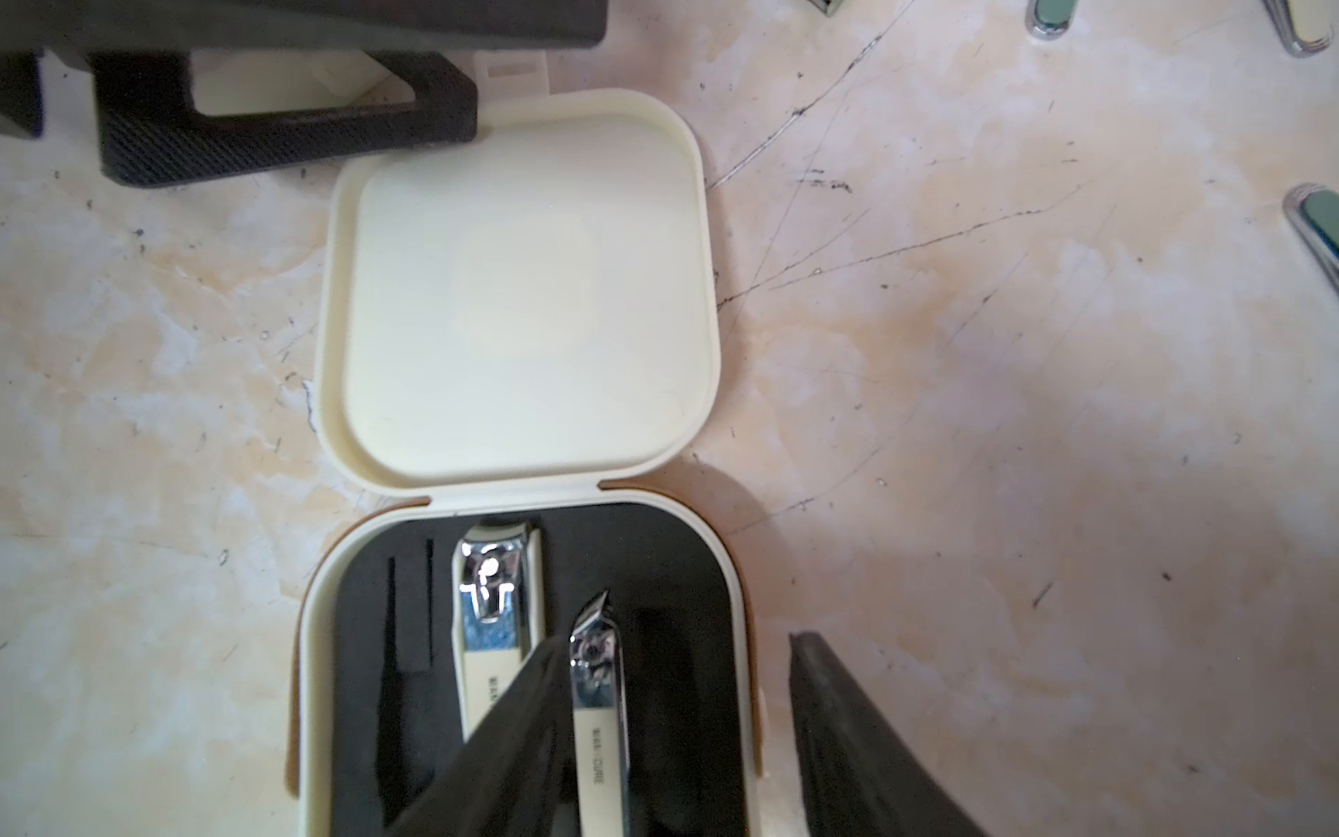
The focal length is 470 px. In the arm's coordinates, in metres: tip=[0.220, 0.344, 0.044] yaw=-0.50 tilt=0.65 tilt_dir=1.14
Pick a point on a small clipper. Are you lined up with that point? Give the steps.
Small clipper: at (597, 643)
Spot straight below the gripper: (676, 643)
Error right in the picture ≈ -0.020 m
Error up in the picture ≈ 0.001 m
Picture right, in the arm's axes = (cos(yaw), sin(yaw)) = (cos(-0.50), sin(-0.50)) = (0.878, -0.479)
Picture up, in the arm's axes = (-sin(yaw), cos(yaw)) = (0.479, 0.878)
Move = error right × picture right + error up × picture up = -0.020 × (0.878, -0.479) + 0.001 × (0.479, 0.878) = (-0.017, 0.010) m
Target = tip + move = (0.220, 0.344) + (-0.017, 0.010) = (0.203, 0.354) m
Distance to move = √((-0.017)² + 0.010²) = 0.01972 m
Lined up (within 0.02 m)? 0.01972 < 0.02, so yes
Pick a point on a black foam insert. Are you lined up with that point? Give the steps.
Black foam insert: at (625, 547)
Spot straight below the gripper: (676, 643)
Error right in the picture ≈ -0.013 m
Error up in the picture ≈ 0.022 m
Picture right, in the arm's axes = (cos(yaw), sin(yaw)) = (cos(-0.50), sin(-0.50)) = (0.878, -0.479)
Picture up, in the arm's axes = (-sin(yaw), cos(yaw)) = (0.479, 0.878)
Move = error right × picture right + error up × picture up = -0.013 × (0.878, -0.479) + 0.022 × (0.479, 0.878) = (-0.001, 0.026) m
Target = tip + move = (0.220, 0.344) + (-0.001, 0.026) = (0.219, 0.370) m
Distance to move = √((-0.001)² + 0.026²) = 0.026 m
Lined up (within 0.02 m)? 0.026 ≥ 0.02, so no
